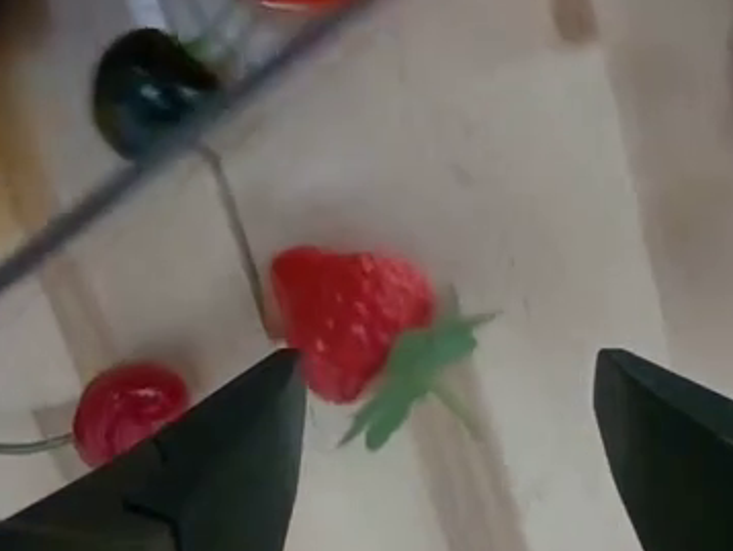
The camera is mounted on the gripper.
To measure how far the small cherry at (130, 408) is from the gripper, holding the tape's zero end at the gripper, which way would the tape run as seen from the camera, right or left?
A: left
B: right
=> A
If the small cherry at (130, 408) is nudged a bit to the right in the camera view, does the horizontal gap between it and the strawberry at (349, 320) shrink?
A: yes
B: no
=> A
